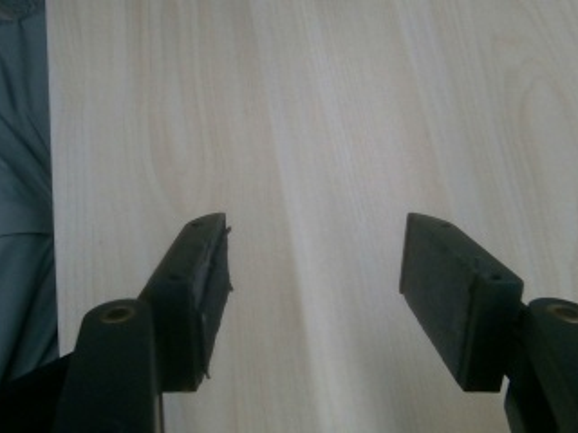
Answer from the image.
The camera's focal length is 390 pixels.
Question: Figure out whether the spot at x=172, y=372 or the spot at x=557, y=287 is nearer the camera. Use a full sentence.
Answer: Comparing the spot at x=557, y=287 with the spot at x=172, y=372, the nearer to the camera is the spot at x=172, y=372.

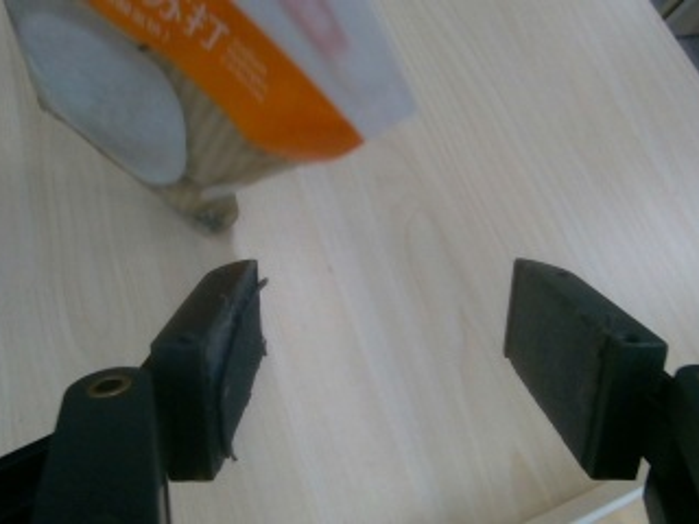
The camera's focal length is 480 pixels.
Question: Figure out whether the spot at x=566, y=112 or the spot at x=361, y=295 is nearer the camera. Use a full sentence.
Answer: Comparing the spot at x=361, y=295 with the spot at x=566, y=112, the nearer to the camera is the spot at x=361, y=295.

